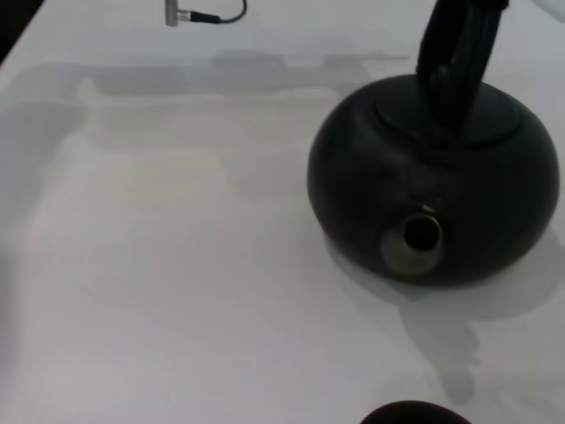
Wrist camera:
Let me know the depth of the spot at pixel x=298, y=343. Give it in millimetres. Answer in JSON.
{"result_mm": 264}
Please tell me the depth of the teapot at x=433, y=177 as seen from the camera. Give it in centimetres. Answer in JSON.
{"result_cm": 24.0}
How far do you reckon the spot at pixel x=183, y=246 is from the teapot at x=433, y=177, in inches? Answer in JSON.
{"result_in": 6.0}
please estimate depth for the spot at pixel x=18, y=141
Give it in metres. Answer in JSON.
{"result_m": 0.402}
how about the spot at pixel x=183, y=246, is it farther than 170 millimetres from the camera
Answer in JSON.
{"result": true}
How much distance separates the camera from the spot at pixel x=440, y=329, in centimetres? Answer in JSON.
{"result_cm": 27.2}
